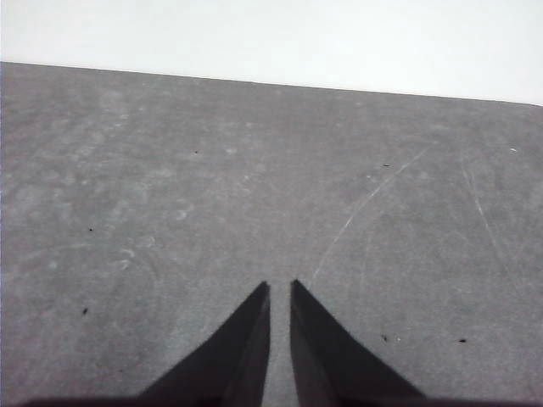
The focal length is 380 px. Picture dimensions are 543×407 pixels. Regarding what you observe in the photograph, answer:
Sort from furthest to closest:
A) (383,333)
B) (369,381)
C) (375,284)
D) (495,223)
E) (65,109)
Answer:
(65,109), (495,223), (375,284), (383,333), (369,381)

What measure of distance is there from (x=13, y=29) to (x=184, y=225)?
1.864ft

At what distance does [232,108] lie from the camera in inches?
22.57

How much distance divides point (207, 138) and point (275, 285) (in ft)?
0.849

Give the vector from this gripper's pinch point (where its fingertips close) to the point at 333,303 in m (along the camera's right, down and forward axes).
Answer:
(0.038, 0.043, 0.151)

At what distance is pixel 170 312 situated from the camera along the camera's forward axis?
255 millimetres

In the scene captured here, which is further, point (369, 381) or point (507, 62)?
point (507, 62)

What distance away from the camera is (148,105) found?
0.554m

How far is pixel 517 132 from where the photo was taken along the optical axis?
1.934 feet

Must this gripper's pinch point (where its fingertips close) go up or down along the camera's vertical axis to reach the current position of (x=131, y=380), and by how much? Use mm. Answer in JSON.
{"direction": "down", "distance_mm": 70}

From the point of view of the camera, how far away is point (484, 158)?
502 mm

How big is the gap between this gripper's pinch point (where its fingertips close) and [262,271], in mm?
173

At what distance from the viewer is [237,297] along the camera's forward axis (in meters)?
0.271

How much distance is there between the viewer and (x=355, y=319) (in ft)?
0.865

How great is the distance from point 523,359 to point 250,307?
23.3 cm

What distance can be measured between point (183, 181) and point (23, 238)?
0.147m

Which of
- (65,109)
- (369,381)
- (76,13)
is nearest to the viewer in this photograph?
(369,381)

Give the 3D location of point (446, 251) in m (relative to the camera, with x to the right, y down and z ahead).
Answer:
(0.146, 0.043, 0.334)

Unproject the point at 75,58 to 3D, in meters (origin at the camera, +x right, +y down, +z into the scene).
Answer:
(-0.351, -0.249, 0.666)

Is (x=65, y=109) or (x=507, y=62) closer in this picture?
(x=65, y=109)

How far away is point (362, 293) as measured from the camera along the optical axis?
0.284 metres

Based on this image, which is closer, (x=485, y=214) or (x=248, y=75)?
(x=485, y=214)

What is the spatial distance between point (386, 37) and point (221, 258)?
507 millimetres

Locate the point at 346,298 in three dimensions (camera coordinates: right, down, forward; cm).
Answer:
(5.0, 7.0, 28.0)

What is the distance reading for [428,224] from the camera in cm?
36.5

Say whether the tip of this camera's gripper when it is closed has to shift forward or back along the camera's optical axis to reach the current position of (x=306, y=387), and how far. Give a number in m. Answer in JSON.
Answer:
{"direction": "back", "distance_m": 0.029}

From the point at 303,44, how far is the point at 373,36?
11.6cm
